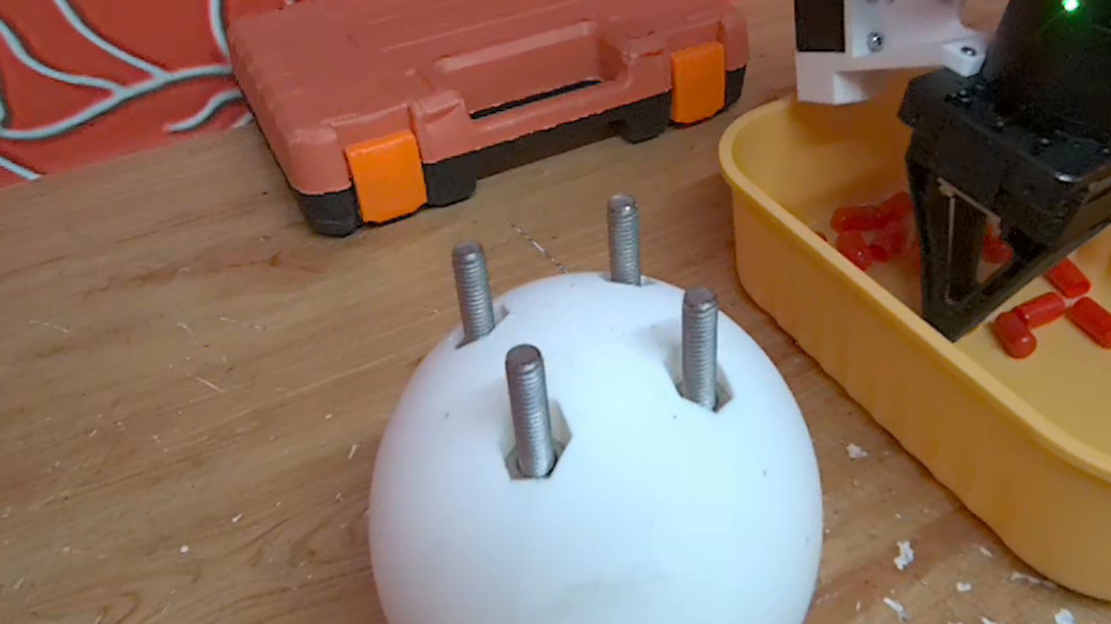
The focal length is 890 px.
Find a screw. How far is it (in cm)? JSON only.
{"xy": [525, 372], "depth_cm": 17.5}
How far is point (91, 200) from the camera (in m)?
0.49
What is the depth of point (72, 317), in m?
0.41
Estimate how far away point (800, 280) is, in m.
0.34
